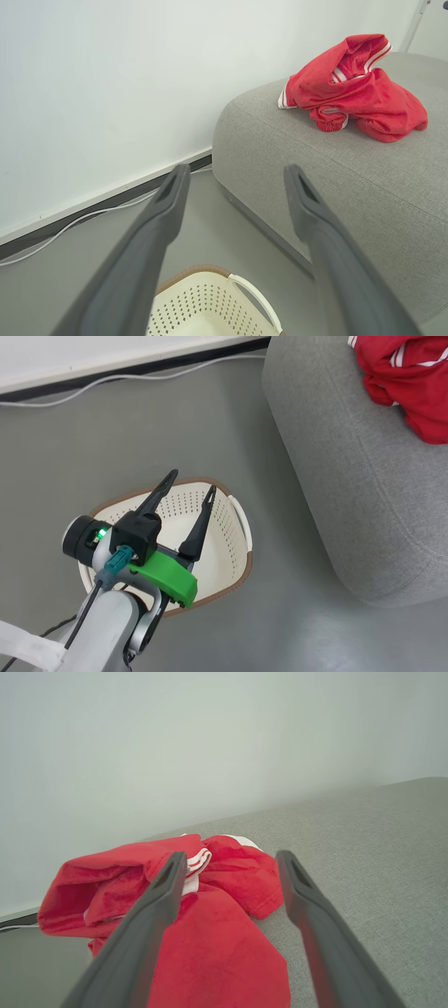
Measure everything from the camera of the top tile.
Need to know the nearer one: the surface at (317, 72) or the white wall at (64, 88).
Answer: surface at (317, 72)
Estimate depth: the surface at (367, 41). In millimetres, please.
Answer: 333
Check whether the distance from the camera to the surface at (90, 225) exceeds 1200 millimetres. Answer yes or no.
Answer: no
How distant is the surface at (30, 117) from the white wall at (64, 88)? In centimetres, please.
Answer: 7.7
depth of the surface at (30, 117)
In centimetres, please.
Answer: 40.6
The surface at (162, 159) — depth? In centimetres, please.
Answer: 66.6
